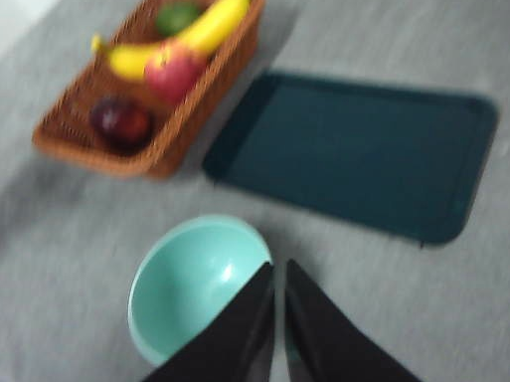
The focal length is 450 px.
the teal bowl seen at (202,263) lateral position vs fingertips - 6.8 cm left
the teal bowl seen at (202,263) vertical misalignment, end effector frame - 15.3 cm down
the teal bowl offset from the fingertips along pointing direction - 23.9 cm
